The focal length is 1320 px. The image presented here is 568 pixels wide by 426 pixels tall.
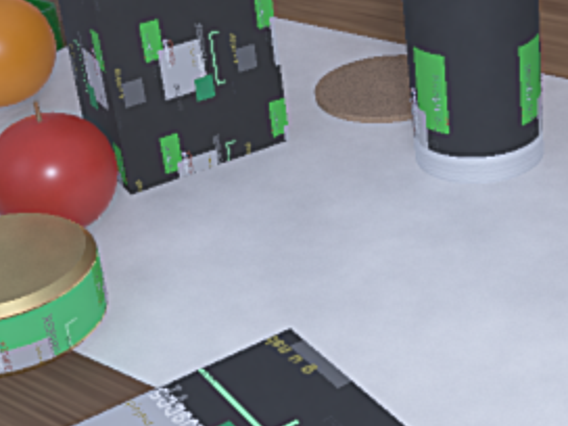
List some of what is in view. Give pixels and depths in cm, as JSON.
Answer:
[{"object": "coaster", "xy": [368, 90], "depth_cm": 76.6}, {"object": "can", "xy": [1, 295], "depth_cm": 55.6}, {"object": "bottle", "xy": [470, 15], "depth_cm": 61.7}]

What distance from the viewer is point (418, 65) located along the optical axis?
64.8cm

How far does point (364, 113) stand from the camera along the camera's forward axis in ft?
2.426

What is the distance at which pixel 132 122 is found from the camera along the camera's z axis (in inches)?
26.73

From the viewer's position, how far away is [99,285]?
584 mm

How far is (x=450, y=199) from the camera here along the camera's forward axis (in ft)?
2.138

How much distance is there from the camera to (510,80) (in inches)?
25.04
